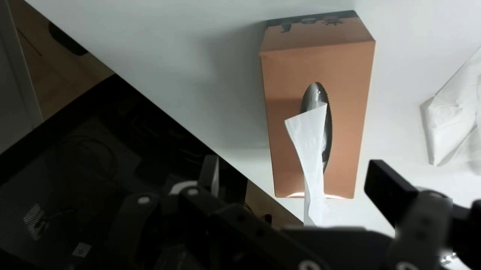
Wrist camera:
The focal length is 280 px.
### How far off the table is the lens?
around 16.1 inches

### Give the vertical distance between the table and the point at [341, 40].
around 4.5 inches

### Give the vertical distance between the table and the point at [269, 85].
around 5.0 inches

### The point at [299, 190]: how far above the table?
around 4.9 inches

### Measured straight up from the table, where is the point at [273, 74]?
around 5.0 inches

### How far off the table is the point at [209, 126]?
around 0.0 inches

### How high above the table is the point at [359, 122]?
around 4.9 inches

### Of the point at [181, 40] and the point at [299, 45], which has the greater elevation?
the point at [299, 45]

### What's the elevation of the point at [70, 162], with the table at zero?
around 2.5 inches

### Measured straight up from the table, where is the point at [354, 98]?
around 4.9 inches

